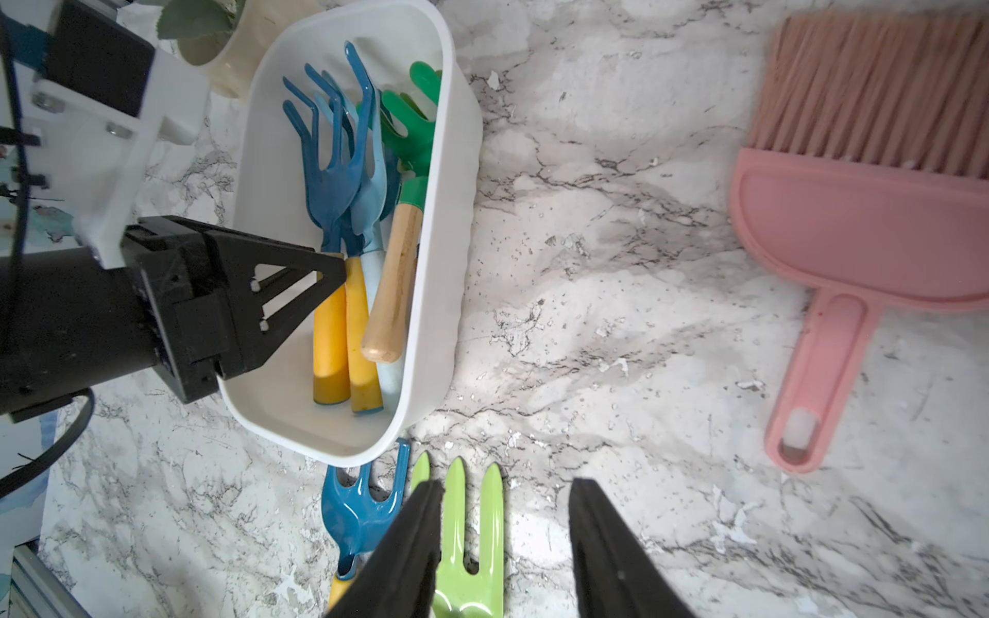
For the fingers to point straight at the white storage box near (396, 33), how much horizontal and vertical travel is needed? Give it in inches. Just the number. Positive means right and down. (-2.5, -5.2)
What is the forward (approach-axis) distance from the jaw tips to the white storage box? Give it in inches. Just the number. 7.5
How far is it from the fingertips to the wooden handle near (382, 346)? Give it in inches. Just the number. 4.5
